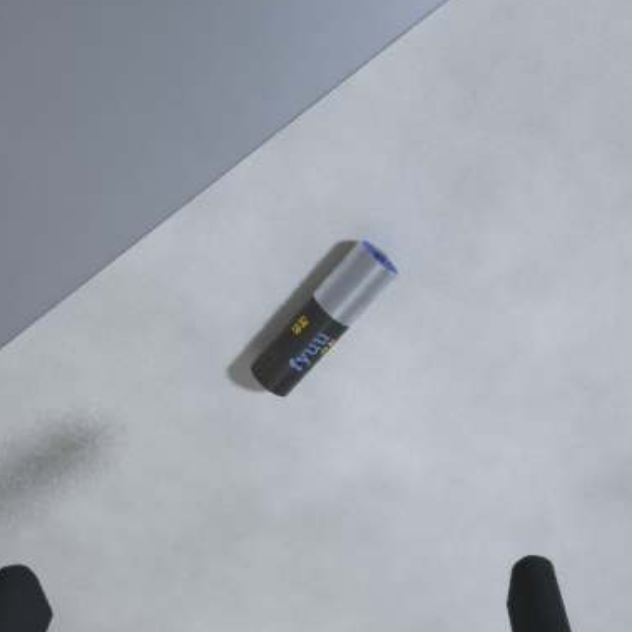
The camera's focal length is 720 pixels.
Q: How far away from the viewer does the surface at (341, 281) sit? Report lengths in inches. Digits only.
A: 7.8
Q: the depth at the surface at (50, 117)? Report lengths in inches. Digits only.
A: 7.9
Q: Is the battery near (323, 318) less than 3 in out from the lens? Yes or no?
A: No.
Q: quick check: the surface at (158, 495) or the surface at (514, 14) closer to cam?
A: surface at (514, 14)
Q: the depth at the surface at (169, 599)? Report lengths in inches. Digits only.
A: 10.0
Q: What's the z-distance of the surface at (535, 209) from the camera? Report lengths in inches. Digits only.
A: 8.0
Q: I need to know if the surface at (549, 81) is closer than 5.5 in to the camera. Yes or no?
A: No.
